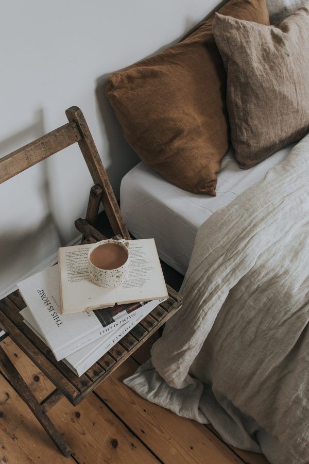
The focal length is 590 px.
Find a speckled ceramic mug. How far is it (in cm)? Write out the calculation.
Pixel: (109, 274)
Opposite edges: (102, 286), (122, 238)
Apparent span = √((122 - 102)² + (286 - 238)²) = 52 px
Actual span ≈ 10.4 cm
Distance from the camera = focal length · actual span / apparent span = 590 · 10.4 / 52 = 118.0 cm
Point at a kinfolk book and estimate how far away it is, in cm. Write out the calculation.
Pixel: (95, 346)
Opposite edges: (47, 344), (160, 302)
Apparent span = √((160 - 47)² + (344 - 302)²) = 121 px
Actual span ≈ 24.5 cm
Distance from the camera = focal length · actual span / apparent span = 590 · 24.5 / 121 = 119.5 cm
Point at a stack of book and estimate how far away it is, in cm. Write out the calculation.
Pixel: (90, 303)
Opposite edges: (32, 329), (161, 271)
Apparent span = √((161 - 32)² + (329 - 271)²) = 141 px
Actual span ≈ 29.0 cm
Distance from the camera = focal length · actual span / apparent span = 590 · 29.0 / 141 = 121.3 cm
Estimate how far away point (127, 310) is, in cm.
120.9
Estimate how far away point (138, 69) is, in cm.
138.8
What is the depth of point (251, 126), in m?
1.48
